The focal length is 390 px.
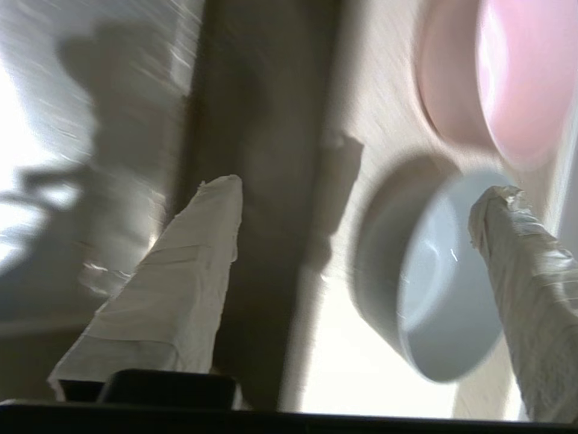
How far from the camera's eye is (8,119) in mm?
311

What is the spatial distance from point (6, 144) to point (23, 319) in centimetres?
13.6

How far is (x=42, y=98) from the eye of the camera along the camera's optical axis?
320 mm

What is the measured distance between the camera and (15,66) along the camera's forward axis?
0.310 m

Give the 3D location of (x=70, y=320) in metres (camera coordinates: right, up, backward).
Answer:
(-0.182, -0.087, -0.340)

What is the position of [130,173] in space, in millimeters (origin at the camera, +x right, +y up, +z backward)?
(-142, 40, -364)

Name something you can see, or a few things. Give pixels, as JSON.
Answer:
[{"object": "white counter", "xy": [333, 337]}, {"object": "pink bowl", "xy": [515, 79]}, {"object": "pale blue bowl", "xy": [442, 284]}]

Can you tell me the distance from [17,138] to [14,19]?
88mm

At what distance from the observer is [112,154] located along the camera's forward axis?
354mm

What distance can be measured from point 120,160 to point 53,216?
70 millimetres

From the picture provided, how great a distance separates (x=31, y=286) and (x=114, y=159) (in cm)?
12.1

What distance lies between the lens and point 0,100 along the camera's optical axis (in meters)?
0.308

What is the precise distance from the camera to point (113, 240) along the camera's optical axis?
1.174 ft

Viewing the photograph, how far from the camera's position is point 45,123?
323 mm

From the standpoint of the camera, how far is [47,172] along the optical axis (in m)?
0.328
